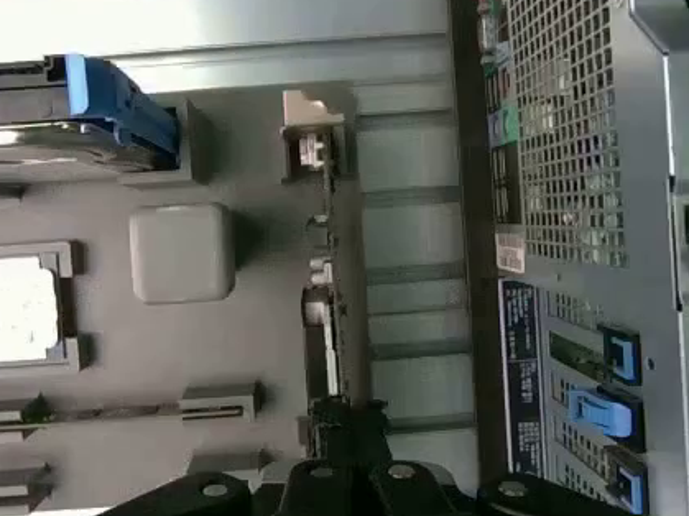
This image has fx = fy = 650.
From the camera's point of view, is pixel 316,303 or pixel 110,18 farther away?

pixel 110,18

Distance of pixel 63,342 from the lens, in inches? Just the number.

12.1

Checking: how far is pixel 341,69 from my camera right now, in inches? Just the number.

12.9

